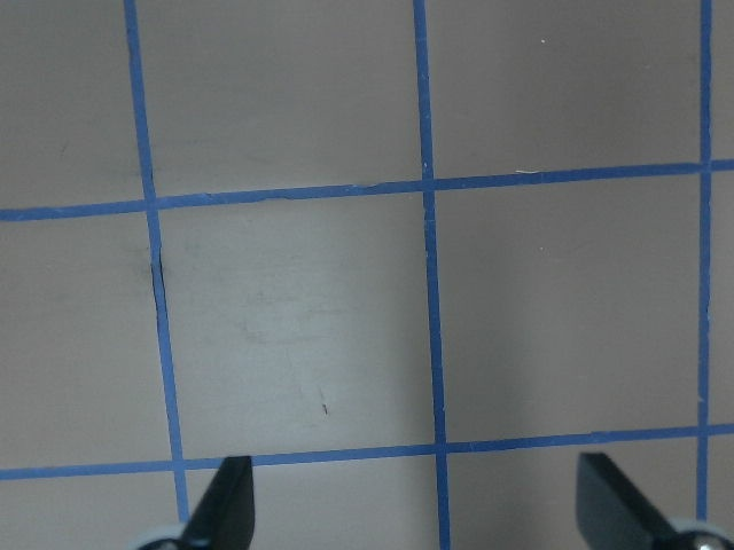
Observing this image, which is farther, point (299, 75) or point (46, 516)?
point (46, 516)

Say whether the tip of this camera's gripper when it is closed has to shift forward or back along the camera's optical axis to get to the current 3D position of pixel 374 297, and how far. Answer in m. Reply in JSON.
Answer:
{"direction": "forward", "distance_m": 0.310}

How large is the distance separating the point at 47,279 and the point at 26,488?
7.83 inches

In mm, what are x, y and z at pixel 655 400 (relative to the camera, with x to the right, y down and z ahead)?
(258, 115, 482)

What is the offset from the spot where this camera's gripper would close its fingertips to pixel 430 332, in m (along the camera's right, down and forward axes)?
(0.040, -0.006, 0.313)

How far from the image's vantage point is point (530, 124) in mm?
454

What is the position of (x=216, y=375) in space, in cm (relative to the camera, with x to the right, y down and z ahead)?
(-14.0, 9.1, 47.7)

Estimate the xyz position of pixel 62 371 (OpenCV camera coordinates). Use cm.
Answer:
(-27.9, 8.8, 47.6)

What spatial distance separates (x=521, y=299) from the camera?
1.545ft

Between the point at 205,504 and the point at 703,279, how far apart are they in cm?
48.5

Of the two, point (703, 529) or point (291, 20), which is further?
point (703, 529)

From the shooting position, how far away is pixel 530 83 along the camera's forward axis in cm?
45.0

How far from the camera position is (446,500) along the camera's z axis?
1.612ft

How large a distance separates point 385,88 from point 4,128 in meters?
0.329

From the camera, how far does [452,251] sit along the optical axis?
466 mm

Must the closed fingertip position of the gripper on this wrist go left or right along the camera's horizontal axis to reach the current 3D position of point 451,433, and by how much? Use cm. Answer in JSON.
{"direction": "right", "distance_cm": 6.0}

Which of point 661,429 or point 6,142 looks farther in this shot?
point 661,429

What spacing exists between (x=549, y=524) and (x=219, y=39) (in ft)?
1.720

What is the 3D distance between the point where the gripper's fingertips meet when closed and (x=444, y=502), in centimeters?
36.9

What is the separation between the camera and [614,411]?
19.00 inches

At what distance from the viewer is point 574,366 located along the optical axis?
1.568 feet

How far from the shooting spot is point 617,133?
455 mm

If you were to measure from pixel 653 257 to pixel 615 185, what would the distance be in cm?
7.3

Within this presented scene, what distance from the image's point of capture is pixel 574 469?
0.488 m

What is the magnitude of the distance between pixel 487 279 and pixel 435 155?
0.386 feet
